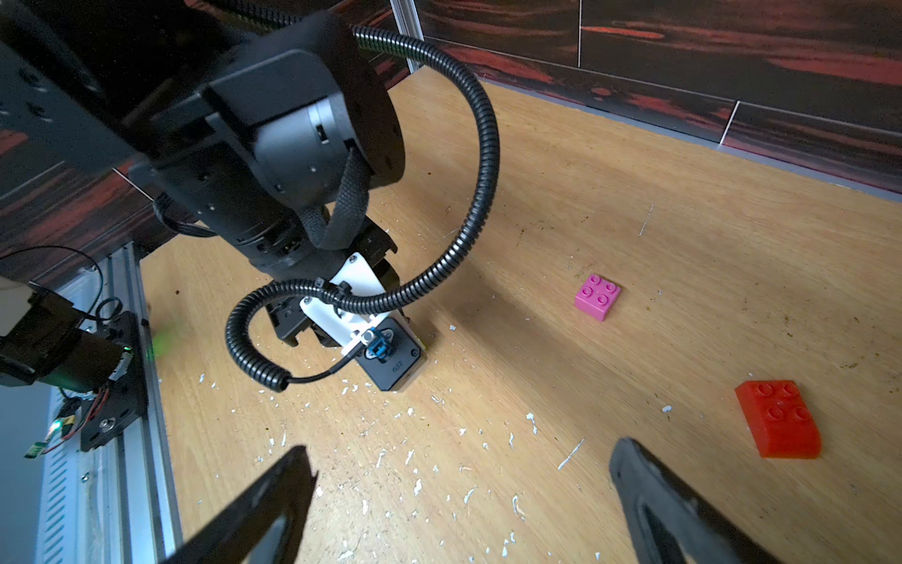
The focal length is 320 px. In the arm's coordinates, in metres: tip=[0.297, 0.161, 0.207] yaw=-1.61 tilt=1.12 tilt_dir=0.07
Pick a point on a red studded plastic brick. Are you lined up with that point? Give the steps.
Red studded plastic brick: pixel (781, 424)
Going straight down, the gripper lands at: (508, 507)
Offset right in the image ≈ 0.197 m
Offset up in the image ≈ 0.044 m
Image right, in the arm's axes = (cos(yaw), sin(yaw)) = (cos(-1.61), sin(-1.61)) = (-0.039, -0.999)
Image up, in the arm's axes = (-sin(yaw), cos(yaw)) = (0.999, -0.039)
Move = offset right × image right + offset up × image up = 0.197 × (-0.039, -0.999) + 0.044 × (0.999, -0.039) = (0.036, -0.199) m
Goal = tip + move = (0.297, 0.161) + (0.036, -0.199) = (0.333, -0.038) m
Distance to move = √(0.036² + (-0.199)²) = 0.202 m
Lined up (within 0.02 m)? 0.202 ≥ 0.02, so no
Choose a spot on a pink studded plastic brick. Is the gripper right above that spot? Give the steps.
Pink studded plastic brick: pixel (596, 296)
Going straight down, the gripper lands at: (508, 507)
Offset right in the image ≈ 0.102 m
Offset up in the image ≈ 0.159 m
Image right, in the arm's axes = (cos(yaw), sin(yaw)) = (cos(-1.61), sin(-1.61)) = (-0.039, -0.999)
Image up, in the arm's axes = (-sin(yaw), cos(yaw)) = (0.999, -0.039)
Move = offset right × image right + offset up × image up = 0.102 × (-0.039, -0.999) + 0.159 × (0.999, -0.039) = (0.155, -0.108) m
Goal = tip + move = (0.297, 0.161) + (0.155, -0.108) = (0.452, 0.053) m
Distance to move = √(0.155² + (-0.108)²) = 0.189 m
Lined up (within 0.02 m)? 0.189 ≥ 0.02, so no
